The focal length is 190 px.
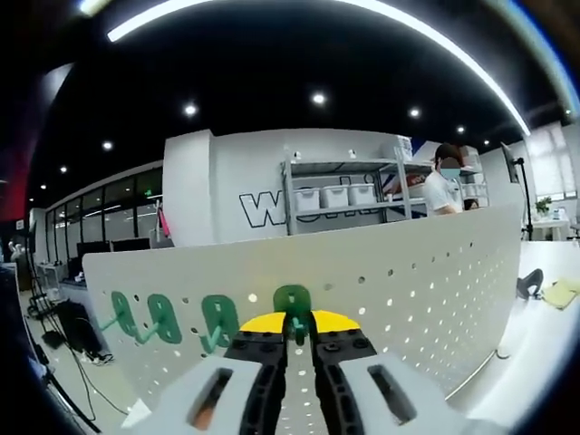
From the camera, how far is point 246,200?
2522 mm

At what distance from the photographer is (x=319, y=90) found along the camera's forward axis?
2145mm

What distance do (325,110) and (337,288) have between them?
9.903 ft

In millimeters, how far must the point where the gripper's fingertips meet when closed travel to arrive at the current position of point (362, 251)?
58

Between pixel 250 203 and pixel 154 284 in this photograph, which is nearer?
pixel 154 284

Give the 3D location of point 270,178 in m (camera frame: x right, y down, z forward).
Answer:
(-0.335, -0.605, 2.582)

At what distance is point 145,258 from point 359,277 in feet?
0.526

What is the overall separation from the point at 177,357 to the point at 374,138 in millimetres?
3506

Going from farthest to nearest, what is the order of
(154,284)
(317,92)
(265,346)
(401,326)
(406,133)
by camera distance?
(406,133) > (317,92) > (401,326) > (154,284) > (265,346)

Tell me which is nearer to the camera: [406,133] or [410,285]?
[410,285]

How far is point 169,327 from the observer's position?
0.363ft

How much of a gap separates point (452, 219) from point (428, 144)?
4.224 metres

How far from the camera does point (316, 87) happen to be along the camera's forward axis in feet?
6.884

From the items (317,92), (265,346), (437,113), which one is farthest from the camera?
(437,113)

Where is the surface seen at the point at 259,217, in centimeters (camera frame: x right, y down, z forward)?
(-47.1, -6.6, 254.1)

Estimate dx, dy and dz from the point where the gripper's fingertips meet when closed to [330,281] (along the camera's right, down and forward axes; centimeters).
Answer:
(2.7, -1.0, 0.2)

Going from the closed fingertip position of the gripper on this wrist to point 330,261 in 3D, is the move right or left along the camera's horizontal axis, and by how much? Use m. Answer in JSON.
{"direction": "right", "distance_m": 0.026}

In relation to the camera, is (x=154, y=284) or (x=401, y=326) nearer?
(x=154, y=284)

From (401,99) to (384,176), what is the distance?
1.349 meters

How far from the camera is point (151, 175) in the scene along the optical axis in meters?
2.689

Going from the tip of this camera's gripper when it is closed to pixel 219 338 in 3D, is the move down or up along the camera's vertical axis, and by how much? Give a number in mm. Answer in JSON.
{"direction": "down", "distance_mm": 36}

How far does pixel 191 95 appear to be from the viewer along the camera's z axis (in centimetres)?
183.7

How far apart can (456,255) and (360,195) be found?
2062mm

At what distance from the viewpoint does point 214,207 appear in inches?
92.87

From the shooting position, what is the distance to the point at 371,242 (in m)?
0.130

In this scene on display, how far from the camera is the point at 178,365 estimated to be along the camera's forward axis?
109mm

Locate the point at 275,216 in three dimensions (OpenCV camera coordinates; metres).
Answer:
(-0.254, -0.079, 2.572)
